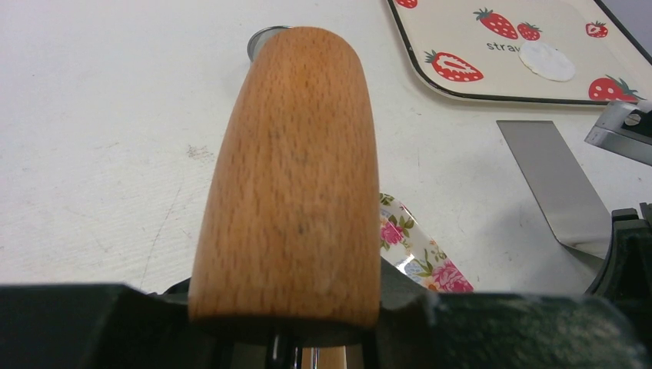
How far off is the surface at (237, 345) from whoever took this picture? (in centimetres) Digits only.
7

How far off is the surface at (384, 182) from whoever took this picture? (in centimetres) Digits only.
28

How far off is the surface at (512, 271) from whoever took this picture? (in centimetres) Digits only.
26

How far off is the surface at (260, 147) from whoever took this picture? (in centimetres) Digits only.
7

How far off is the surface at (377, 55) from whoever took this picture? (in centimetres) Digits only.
36

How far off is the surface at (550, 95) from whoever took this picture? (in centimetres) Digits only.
38

